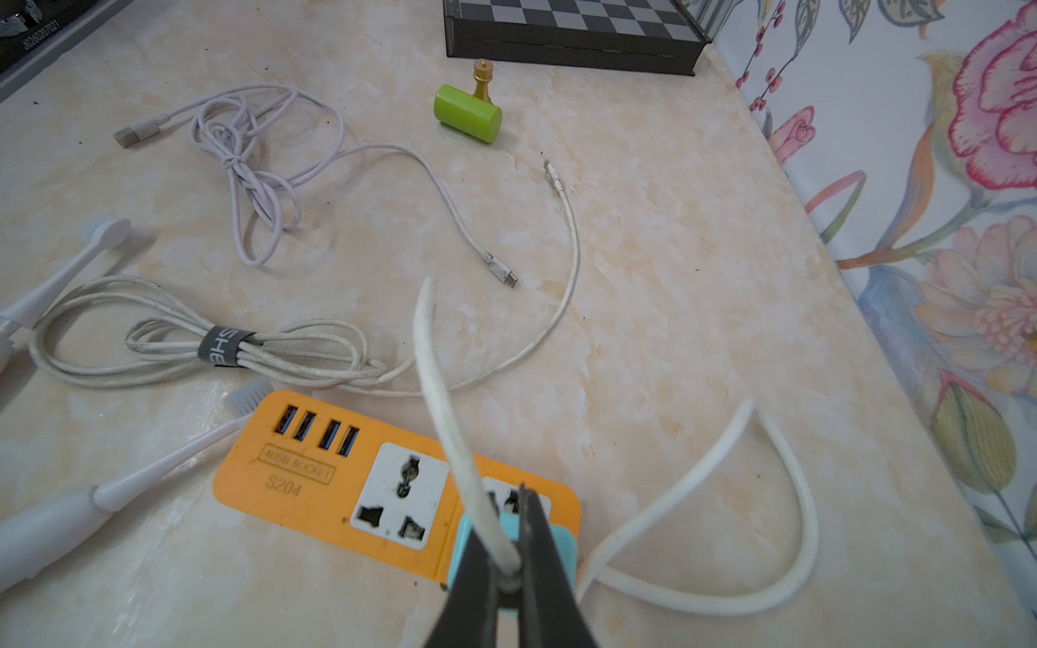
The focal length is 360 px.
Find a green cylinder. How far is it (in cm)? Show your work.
Location: (462, 111)
Endpoints: (435, 99), (500, 128)
Span in the image = √((500 − 435)² + (128 − 99)²) = 71 px
Actual span ≈ 6.3 cm
Distance = focal length × actual span ÷ span in the image = 360 × 6.3 ÷ 71 = 31.9 cm
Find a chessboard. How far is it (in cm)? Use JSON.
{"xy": [613, 34], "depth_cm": 41.8}
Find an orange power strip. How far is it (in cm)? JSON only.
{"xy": [343, 478], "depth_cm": 15.6}
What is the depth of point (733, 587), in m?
0.187
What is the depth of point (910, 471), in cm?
23.3
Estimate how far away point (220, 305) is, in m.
0.225
